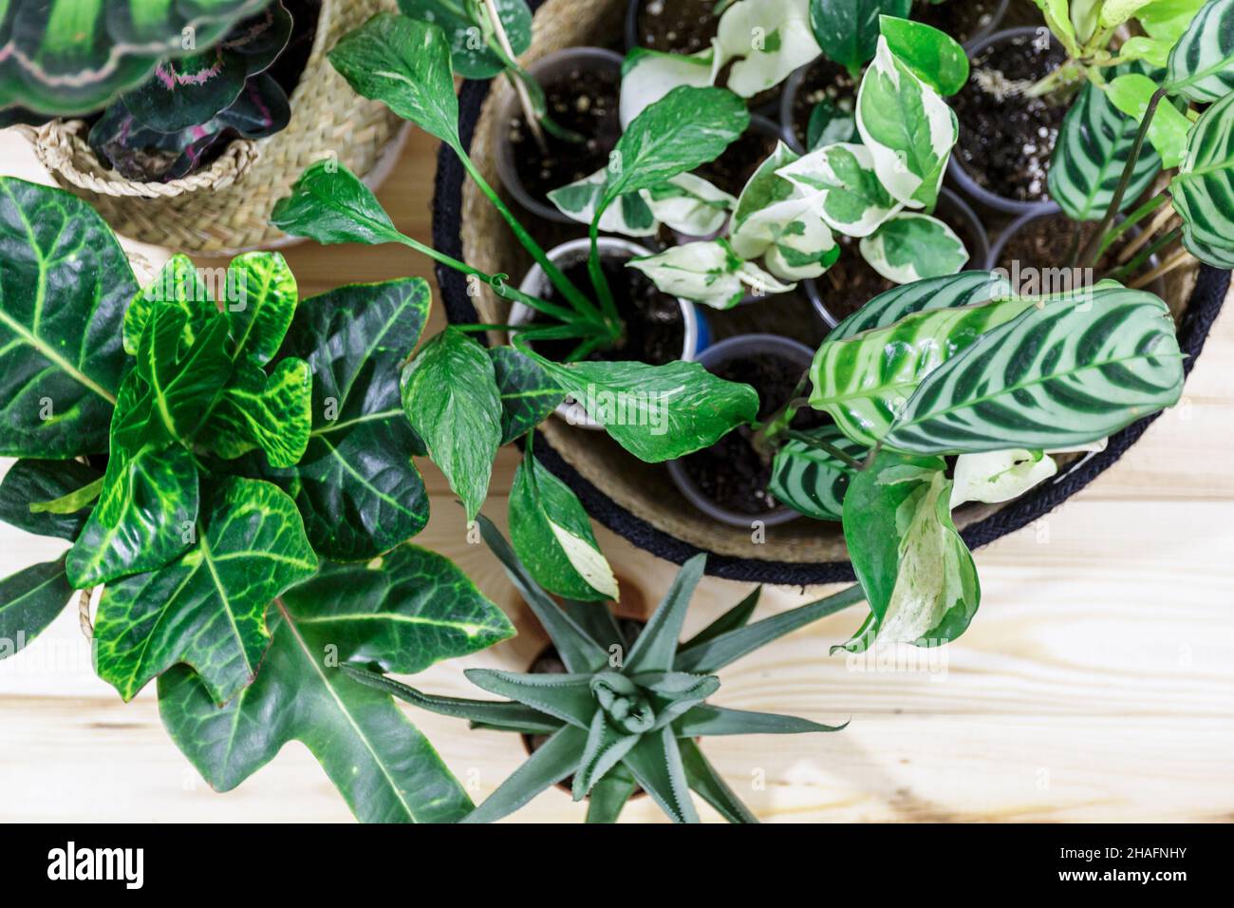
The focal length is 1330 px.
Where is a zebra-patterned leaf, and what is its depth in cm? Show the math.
Location: (1049, 377)
Endpoints: (884, 439), (1172, 335)
Size in the image = √((1172 − 884)² + (439 − 335)²) = 306 px
True size ≈ 10.1 cm
Depth = focal length × true size ÷ size in the image = 1330 × 10.1 ÷ 306 = 43.9 cm
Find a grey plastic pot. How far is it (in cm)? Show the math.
Location: (712, 362)
Endpoints: (719, 520), (759, 335)
Size in the image = √((759 − 719)² + (520 − 335)²) = 189 px
True size ≈ 10.1 cm
Depth = focal length × true size ÷ size in the image = 1330 × 10.1 ÷ 189 = 71.1 cm
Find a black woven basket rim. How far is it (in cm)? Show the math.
Location: (736, 565)
Endpoints: (445, 312), (1093, 479)
Size in the image = √((1093 − 445)² + (479 − 312)²) = 669 px
True size ≈ 31.8 cm
Depth = focal length × true size ÷ size in the image = 1330 × 31.8 ÷ 669 = 63.2 cm
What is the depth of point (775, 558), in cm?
64.8
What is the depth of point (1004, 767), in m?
0.789
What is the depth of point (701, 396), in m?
0.535
